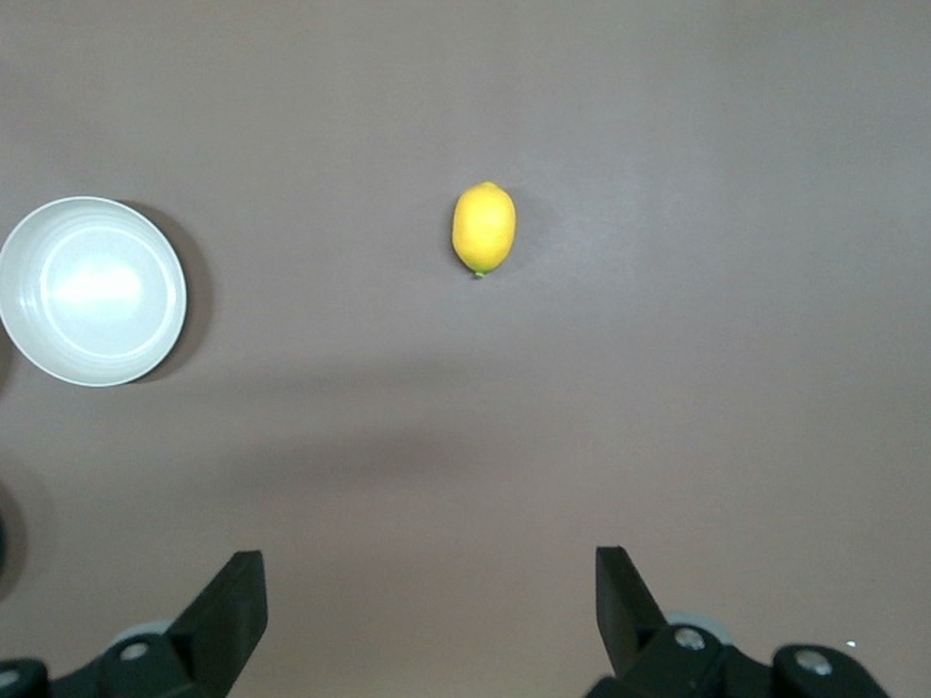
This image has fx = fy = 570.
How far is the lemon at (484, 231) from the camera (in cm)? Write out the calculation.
True size: about 9.0 cm
Endpoints: (484, 182), (484, 275)
Apparent size = 275 - 182 = 93 px
Depth = focal length * true size / apparent size = 570 * 9.0 / 93 = 55.2 cm
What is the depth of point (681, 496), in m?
0.628
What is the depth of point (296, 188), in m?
0.593
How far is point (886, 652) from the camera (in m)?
0.648
